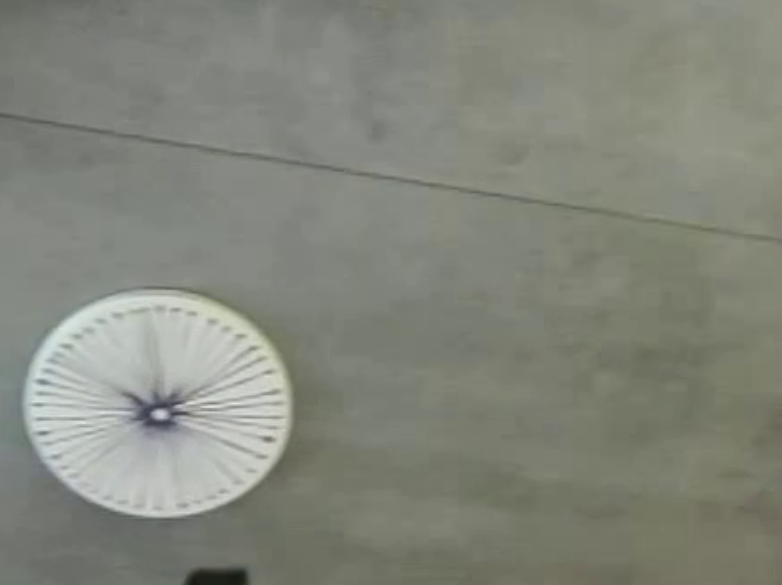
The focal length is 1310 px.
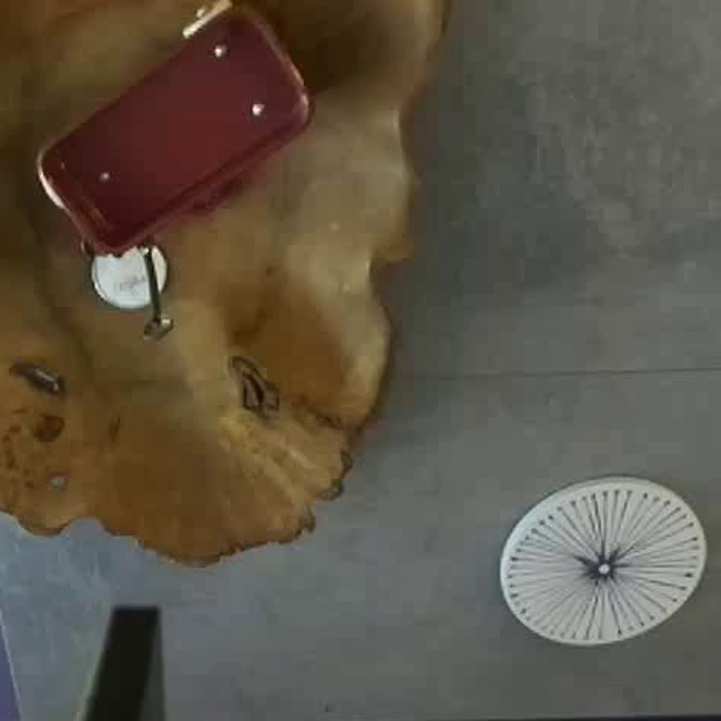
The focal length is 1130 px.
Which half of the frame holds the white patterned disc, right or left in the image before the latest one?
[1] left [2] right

1

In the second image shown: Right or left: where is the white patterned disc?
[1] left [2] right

2

